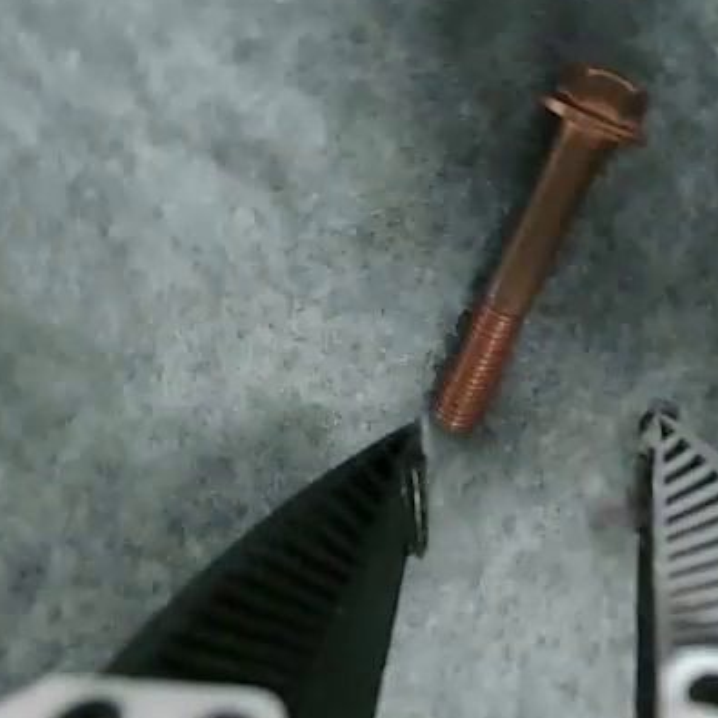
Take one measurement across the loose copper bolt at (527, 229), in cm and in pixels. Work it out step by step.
Actual size ~ 7.4 cm
Edge pixels: (436, 390), (617, 75)
Apparent size = sqrt((617 - 436)**2 + (390 - 75)**2) = 363 px
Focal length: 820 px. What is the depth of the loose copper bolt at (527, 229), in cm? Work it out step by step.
Depth = focal length * actual size / apparent size = 820 * 7.4 / 363 = 16.7 cm
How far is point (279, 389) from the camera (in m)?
0.18
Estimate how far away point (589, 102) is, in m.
0.15
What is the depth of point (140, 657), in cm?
8.0
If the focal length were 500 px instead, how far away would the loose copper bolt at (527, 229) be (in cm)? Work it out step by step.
Depth = focal length * actual size / apparent size = 500 * 7.4 / 363 = 10.2 cm
